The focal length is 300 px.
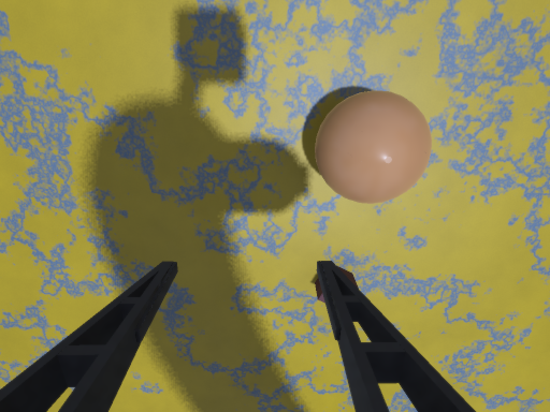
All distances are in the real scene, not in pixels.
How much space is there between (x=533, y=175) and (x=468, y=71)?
9.4cm

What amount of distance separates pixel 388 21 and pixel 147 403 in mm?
402

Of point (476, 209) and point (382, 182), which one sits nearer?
point (382, 182)

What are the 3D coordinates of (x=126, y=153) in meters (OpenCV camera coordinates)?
(-0.110, -0.039, 0.220)

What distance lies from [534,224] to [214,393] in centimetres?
32.5

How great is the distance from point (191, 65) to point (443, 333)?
30.4 centimetres

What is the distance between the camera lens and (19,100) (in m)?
0.208

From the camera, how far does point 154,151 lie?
21.9cm

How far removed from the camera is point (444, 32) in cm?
18.8

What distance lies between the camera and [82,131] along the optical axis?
21.5 centimetres

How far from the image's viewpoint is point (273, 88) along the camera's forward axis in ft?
0.662

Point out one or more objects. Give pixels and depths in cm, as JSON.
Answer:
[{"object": "ball", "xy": [373, 147], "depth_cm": 14.9}]

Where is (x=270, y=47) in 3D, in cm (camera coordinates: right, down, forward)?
(-0.3, -10.3, 19.3)

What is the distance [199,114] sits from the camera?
20.9 centimetres

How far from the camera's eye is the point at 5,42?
0.642ft

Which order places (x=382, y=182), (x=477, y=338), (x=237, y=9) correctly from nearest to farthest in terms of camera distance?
1. (x=382, y=182)
2. (x=237, y=9)
3. (x=477, y=338)

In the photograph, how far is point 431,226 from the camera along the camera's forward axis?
234mm
